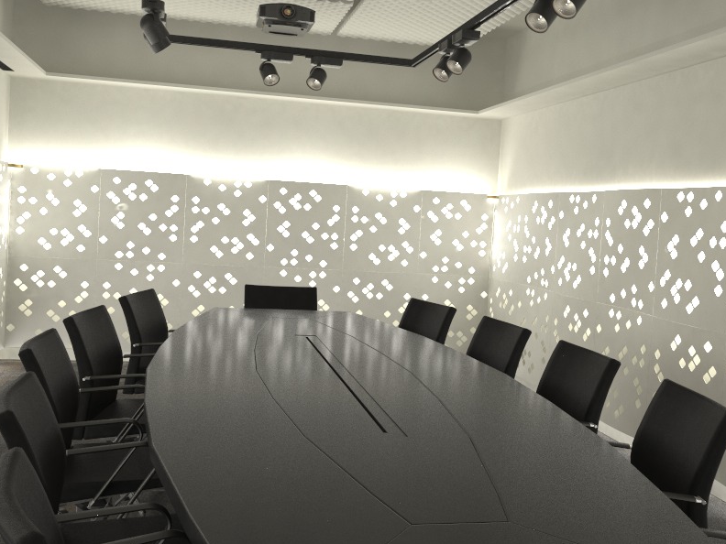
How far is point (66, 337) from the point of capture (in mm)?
5877

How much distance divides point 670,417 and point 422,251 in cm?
412

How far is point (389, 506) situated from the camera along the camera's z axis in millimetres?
1493

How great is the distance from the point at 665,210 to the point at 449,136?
2.65 m

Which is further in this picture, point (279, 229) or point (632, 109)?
point (279, 229)

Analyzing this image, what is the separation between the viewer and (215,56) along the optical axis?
19.8ft

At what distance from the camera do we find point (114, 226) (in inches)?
231

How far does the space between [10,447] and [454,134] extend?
5.24m

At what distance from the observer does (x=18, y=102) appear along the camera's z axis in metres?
5.81

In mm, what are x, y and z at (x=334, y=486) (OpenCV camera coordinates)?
(-55, 414, 1584)

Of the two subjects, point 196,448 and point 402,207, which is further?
point 402,207

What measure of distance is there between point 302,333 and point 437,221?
2994mm

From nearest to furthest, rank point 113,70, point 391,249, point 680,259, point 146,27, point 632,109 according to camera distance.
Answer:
point 146,27
point 680,259
point 632,109
point 113,70
point 391,249

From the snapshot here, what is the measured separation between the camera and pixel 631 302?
14.4ft

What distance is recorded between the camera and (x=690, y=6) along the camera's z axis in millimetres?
4007

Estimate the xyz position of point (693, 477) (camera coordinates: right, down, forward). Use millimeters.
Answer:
(813, 506, 2002)

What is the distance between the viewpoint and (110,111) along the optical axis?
593 centimetres

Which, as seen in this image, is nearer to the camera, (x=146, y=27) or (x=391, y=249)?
(x=146, y=27)

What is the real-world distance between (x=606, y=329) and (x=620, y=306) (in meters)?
0.18

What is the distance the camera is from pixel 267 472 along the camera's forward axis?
5.41 ft

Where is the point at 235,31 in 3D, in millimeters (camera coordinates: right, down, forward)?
(-958, -1804, 6060)

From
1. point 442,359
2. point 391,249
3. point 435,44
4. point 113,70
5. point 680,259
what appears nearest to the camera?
point 442,359

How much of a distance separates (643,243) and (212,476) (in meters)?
3.22
